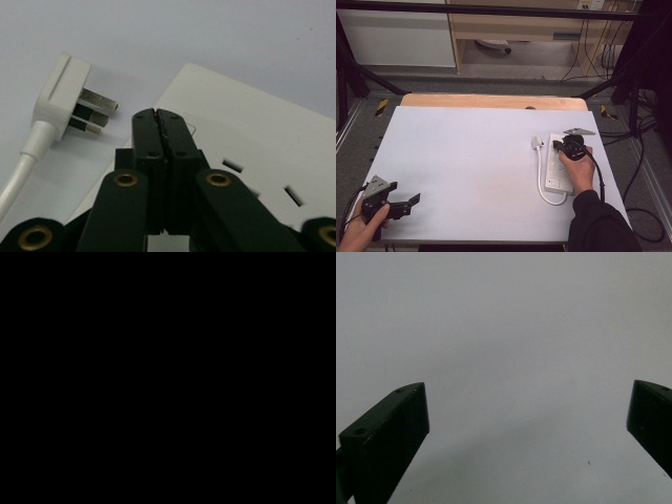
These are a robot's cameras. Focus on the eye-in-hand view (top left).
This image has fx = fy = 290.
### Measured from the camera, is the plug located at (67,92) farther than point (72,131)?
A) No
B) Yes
A) No

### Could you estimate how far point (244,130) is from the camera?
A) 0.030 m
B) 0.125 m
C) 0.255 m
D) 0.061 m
B) 0.125 m

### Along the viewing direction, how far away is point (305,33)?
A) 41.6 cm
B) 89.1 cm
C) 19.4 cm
C) 19.4 cm

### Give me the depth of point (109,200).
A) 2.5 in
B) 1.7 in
A) 2.5 in

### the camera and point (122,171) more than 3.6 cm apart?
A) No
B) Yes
B) Yes

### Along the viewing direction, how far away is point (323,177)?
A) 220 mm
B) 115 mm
B) 115 mm

